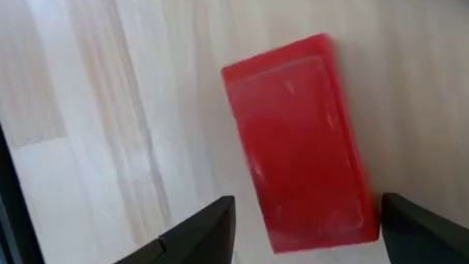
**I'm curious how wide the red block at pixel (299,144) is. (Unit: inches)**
Roughly 1.2 inches.

